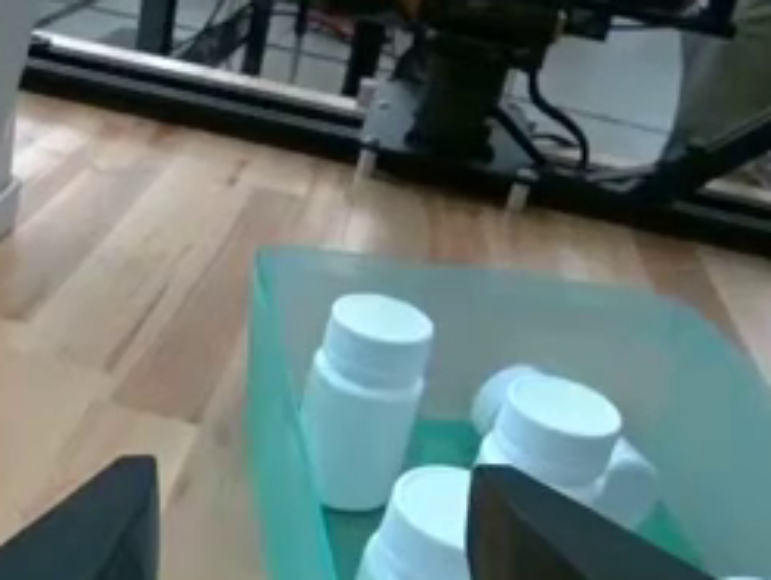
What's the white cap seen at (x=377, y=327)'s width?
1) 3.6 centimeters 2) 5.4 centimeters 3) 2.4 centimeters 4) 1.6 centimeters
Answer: 1
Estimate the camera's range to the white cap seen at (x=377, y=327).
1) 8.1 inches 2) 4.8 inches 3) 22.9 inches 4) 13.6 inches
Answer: 4
